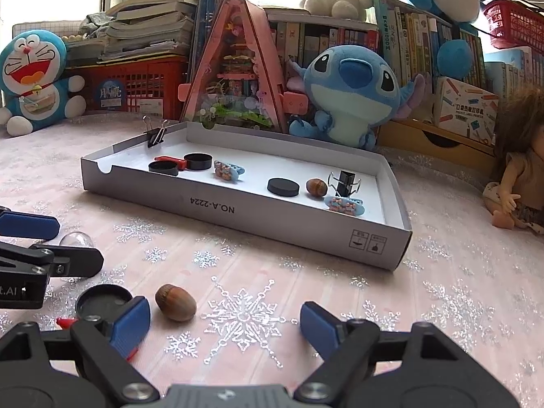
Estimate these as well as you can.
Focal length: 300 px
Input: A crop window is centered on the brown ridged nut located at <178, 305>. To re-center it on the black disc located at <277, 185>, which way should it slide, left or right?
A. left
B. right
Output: B
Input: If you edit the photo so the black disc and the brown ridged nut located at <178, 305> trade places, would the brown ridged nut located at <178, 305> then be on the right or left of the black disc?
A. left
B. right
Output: B
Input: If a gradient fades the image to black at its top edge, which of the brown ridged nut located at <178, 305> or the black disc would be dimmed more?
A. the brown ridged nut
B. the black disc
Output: B
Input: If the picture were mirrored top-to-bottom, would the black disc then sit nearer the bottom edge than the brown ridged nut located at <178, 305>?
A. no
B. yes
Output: B
